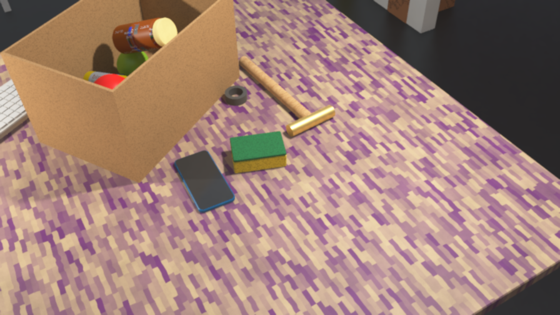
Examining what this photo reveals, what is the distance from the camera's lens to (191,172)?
1.07 m

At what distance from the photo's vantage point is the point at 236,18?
1.49 metres

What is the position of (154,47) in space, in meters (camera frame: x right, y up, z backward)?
(-0.252, 0.222, -1.110)

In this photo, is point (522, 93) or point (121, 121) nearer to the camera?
point (121, 121)

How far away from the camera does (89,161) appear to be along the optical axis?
3.615ft

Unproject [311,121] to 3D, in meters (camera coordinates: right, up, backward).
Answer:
(0.066, 0.075, -1.147)

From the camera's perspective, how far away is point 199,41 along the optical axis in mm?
1094

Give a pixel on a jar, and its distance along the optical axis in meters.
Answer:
(144, 35), 1.099 meters

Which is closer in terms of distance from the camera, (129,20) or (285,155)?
(285,155)

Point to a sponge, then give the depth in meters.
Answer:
(258, 152), 1.063 meters

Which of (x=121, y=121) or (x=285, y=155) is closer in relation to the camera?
(x=121, y=121)

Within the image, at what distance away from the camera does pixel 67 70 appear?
1.15m

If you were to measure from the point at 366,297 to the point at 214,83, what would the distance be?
1.890ft

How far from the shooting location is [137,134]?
100.5 cm

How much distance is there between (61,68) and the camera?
3.715 ft

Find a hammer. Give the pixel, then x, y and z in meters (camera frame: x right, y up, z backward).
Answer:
(289, 101), at (0.020, 0.121, -1.192)

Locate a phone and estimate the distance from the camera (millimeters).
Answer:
(204,181), 1049 millimeters

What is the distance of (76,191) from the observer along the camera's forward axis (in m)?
1.05

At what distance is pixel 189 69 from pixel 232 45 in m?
0.16

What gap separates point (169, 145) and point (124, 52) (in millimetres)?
231

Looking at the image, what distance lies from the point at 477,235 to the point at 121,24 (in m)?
0.88
